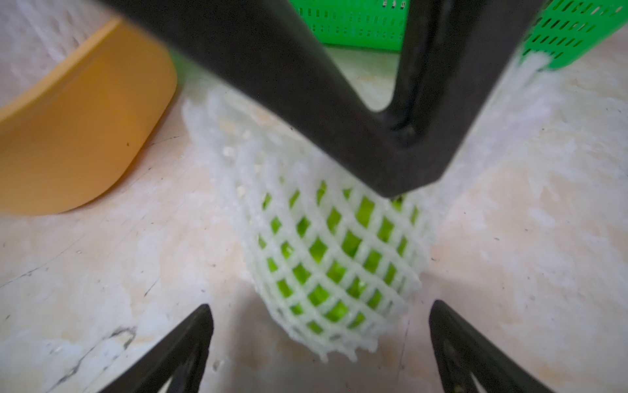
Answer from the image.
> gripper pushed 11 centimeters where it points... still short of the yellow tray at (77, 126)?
no
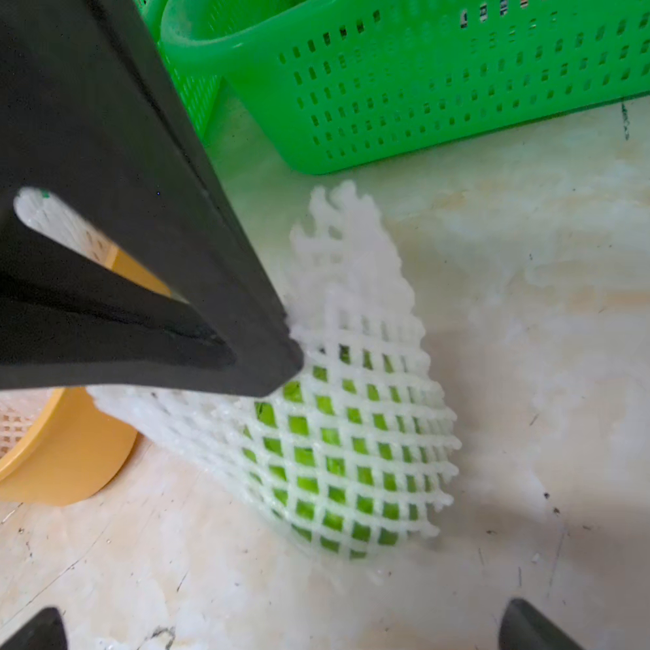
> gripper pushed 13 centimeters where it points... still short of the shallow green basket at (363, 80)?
yes
